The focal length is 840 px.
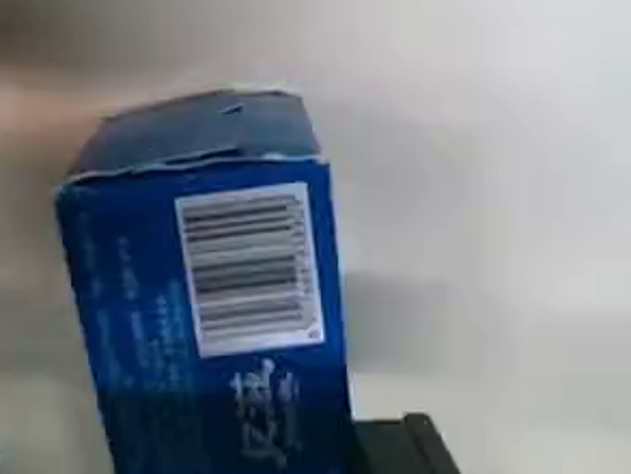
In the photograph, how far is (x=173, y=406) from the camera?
172 millimetres

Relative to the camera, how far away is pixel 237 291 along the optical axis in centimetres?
16.4

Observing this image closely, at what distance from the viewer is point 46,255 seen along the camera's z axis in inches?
8.84

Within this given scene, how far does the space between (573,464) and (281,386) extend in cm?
12.2

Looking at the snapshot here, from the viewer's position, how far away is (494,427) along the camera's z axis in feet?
0.82

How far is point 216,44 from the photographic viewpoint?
206mm

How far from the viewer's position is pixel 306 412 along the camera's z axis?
174 mm

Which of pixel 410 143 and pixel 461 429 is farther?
pixel 461 429

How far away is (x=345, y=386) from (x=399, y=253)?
2.53 inches

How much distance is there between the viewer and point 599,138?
220 mm

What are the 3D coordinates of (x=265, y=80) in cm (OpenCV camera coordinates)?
(-1.3, -4.0, 21.0)

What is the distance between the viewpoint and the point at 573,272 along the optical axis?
0.23 meters

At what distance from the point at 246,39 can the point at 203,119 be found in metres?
0.03

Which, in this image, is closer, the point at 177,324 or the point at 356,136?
the point at 177,324

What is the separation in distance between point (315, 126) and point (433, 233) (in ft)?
0.14

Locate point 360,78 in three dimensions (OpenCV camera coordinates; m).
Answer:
(0.011, -0.040, 0.211)

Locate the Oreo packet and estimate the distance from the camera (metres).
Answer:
(218, 363), 0.169 metres

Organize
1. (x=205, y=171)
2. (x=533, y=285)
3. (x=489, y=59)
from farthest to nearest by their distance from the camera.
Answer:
(x=533, y=285)
(x=489, y=59)
(x=205, y=171)
